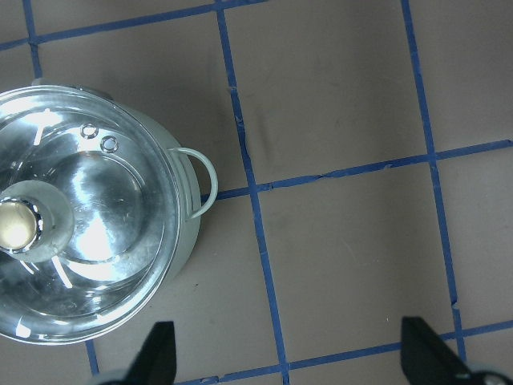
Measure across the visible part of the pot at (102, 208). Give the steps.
Actual size ≈ 21.4 cm
Opposite edges: (108, 99), (108, 330)
Size in the image = 330 - 99 = 231 px
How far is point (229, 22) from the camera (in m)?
0.472
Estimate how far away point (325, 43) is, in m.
0.473
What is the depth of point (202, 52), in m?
0.472
